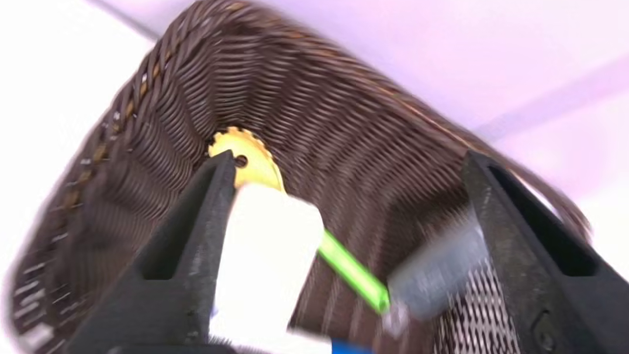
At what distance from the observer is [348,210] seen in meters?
0.311

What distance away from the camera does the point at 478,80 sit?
237mm

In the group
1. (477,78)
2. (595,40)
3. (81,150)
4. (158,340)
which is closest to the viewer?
(158,340)

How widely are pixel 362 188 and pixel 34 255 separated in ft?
0.735

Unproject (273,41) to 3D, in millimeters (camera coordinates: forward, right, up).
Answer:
(230, -25, 83)

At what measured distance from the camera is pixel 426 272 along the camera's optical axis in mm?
276

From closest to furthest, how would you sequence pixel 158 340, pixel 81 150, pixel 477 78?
pixel 158 340 < pixel 81 150 < pixel 477 78

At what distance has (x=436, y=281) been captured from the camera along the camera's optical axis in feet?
0.911

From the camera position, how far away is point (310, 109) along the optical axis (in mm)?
259

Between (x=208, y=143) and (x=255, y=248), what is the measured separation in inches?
3.57

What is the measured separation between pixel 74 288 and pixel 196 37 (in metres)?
0.142

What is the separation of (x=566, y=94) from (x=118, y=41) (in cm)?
32.4

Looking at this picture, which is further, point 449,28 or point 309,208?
point 309,208

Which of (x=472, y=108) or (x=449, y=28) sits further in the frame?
(x=472, y=108)

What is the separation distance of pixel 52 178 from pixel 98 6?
14.5cm

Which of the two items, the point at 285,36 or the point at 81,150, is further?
the point at 285,36

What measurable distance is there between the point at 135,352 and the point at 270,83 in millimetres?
208

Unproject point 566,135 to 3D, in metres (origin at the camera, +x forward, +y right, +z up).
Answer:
(0.247, 0.166, 0.027)

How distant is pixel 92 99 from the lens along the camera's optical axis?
0.281 metres

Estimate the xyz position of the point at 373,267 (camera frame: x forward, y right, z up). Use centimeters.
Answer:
(30.6, 4.8, -7.3)

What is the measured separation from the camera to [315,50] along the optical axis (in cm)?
22.8

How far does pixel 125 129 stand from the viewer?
177 millimetres

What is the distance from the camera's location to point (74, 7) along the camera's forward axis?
0.294 m
